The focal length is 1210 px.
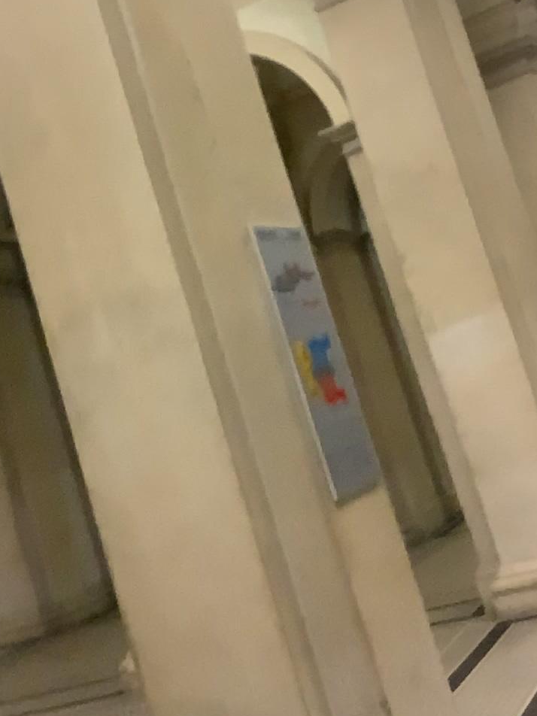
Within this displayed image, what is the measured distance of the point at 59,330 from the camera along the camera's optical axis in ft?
12.7

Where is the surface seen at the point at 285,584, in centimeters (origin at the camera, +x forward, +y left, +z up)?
(369, -5, -67)

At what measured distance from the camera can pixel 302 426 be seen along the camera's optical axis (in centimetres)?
377

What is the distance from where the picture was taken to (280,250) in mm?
3911

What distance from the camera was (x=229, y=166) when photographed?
3875 millimetres

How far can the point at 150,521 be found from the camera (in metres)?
3.79

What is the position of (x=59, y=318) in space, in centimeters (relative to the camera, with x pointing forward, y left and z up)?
(387, 67, 12)

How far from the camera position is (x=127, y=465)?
3.79m

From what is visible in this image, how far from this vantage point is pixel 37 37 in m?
3.81

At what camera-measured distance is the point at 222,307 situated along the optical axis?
3.74 m

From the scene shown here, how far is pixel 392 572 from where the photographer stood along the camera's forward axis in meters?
3.92

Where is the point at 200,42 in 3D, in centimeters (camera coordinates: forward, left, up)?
(388, 22, 103)
